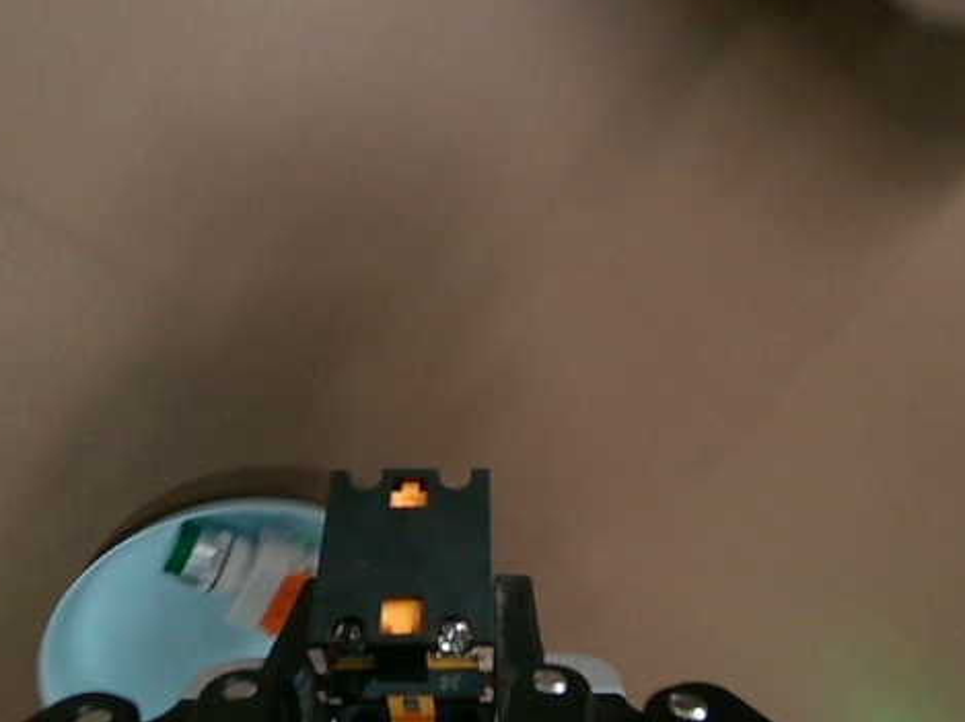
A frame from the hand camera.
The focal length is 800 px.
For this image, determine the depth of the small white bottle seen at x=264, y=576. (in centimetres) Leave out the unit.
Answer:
34.9
